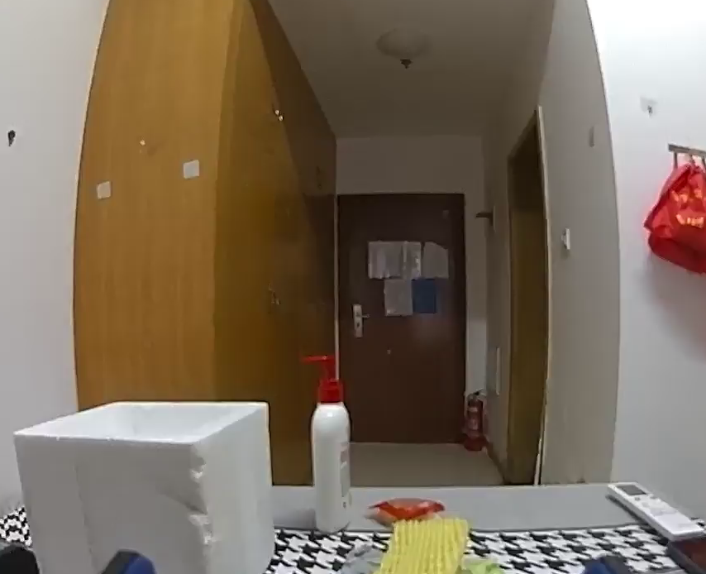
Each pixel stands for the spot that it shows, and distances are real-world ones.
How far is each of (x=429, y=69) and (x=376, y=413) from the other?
8.679ft

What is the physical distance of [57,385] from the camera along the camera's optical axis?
5.085 ft

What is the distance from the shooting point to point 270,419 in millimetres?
2207

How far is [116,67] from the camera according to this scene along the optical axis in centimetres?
174.5

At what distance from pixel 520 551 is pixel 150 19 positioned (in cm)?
214.8

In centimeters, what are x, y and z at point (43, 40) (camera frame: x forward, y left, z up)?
(142.4, 108.4, 96.9)

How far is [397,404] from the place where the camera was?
400.9cm

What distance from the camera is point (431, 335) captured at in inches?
158.75

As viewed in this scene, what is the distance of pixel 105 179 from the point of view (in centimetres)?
170.7

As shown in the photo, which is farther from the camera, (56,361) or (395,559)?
(56,361)

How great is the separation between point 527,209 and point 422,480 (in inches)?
70.60

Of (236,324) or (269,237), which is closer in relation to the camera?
(236,324)

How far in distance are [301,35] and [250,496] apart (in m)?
2.696

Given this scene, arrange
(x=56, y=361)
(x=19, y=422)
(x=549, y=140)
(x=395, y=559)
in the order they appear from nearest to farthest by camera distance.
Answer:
(x=395, y=559) → (x=19, y=422) → (x=56, y=361) → (x=549, y=140)

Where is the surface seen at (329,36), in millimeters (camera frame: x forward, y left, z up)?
(2598, 136, 1422)

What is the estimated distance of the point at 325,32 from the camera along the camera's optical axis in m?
2.550

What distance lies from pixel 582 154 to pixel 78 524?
1870 mm

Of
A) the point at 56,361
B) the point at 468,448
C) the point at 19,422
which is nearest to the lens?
the point at 19,422

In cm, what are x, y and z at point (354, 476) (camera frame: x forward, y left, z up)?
(308.5, -0.5, -121.0)

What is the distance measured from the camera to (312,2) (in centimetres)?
225.7

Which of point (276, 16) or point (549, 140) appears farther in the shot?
point (276, 16)

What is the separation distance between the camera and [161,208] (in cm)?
166.9

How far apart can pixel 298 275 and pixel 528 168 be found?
1.434m
